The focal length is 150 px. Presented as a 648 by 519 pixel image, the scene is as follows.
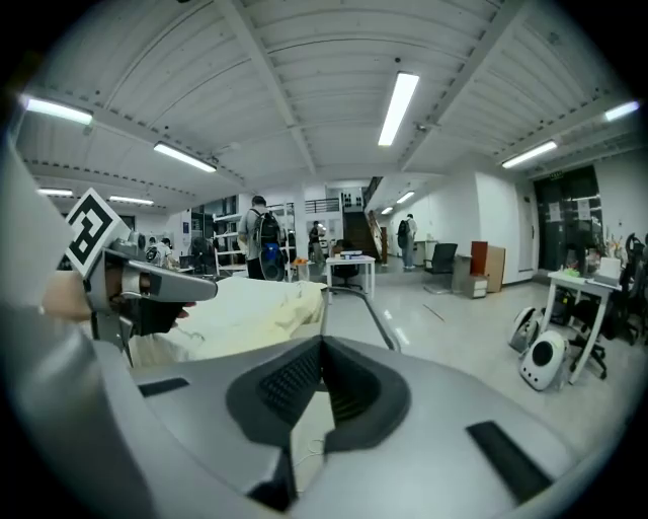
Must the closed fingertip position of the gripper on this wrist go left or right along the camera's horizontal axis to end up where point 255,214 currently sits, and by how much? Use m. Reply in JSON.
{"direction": "left", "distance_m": 0.922}

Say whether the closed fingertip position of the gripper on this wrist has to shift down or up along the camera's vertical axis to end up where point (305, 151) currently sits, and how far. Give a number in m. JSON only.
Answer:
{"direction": "up", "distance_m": 2.015}

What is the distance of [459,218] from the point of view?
9.080ft

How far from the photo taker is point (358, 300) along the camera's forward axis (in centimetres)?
268.2

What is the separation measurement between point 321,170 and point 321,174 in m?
0.10

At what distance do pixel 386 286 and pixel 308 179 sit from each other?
3.11m

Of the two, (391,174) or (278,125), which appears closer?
(278,125)

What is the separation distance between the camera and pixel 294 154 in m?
2.67

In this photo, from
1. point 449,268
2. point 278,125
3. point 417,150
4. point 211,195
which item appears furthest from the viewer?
point 211,195

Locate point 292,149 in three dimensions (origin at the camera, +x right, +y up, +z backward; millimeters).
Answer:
(-672, 2147, -2493)

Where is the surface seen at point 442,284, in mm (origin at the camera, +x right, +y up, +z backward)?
(2710, -529, -3052)

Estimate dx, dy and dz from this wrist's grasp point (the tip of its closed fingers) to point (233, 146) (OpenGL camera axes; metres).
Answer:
(-1.407, 1.791, -1.652)

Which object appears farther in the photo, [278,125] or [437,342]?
[278,125]

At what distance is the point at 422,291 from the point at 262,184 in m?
4.47

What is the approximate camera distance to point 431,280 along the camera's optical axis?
333.6cm

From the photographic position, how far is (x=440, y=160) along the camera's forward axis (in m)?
2.61

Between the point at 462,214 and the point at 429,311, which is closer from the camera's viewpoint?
the point at 429,311

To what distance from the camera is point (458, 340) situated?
1192 millimetres

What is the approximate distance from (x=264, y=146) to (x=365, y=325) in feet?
11.02

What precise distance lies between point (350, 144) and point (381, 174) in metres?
1.12

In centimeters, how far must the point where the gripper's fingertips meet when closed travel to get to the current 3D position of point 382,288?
345.9

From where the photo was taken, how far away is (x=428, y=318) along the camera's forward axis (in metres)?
1.75

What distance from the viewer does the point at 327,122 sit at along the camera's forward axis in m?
1.72

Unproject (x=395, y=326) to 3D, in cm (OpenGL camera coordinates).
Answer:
(83.5, -79.9, -169.6)

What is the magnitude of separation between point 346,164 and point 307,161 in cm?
101.3

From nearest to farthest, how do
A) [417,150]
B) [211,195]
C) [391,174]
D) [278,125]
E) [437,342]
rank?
1. [437,342]
2. [278,125]
3. [417,150]
4. [391,174]
5. [211,195]

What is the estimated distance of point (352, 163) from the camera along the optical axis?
10.343ft
